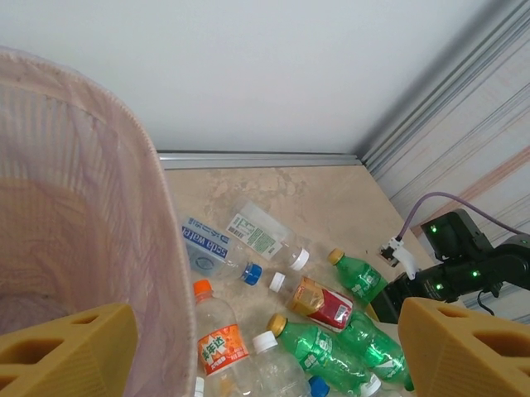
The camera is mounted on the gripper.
If someone pokes the left side of the ribbed white cap at (266, 339) from the camera's perspective, does it slide closer or farther with respect to the green bottle at (359, 277)?
closer
With pixel columns counted from the left edge, is the centre column minus the pink bag at (91, 239)'s column negative or positive?
positive
If the picture were rotated 270 degrees clockwise, would the green bottle at (359, 277) appear above or below the ribbed white cap at (266, 339)?
above
